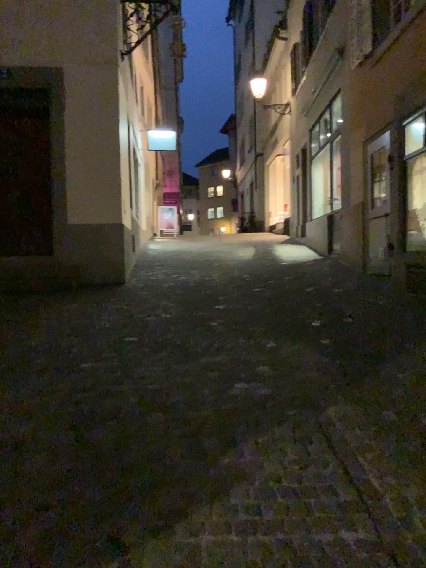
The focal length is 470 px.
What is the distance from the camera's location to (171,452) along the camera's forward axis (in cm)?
237

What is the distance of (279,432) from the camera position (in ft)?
8.49

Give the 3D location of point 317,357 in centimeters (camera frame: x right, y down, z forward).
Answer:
(85, 65, 380)

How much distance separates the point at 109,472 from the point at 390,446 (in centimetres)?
143

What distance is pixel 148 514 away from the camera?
190cm

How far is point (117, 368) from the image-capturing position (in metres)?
3.47

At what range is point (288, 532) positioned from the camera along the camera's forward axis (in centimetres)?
181

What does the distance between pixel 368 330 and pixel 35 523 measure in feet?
11.2

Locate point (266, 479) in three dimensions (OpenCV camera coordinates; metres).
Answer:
(0.25, 0.92, 2.15)

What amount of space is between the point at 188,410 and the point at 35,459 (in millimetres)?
914

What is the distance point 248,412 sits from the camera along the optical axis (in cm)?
282

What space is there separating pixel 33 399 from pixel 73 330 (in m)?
1.46

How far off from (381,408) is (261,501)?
1.21 m

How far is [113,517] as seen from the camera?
6.16 feet

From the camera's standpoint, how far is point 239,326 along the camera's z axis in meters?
4.66

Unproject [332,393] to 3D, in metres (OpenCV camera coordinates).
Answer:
(0.80, 0.77, 3.12)

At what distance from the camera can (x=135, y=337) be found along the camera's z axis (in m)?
4.20
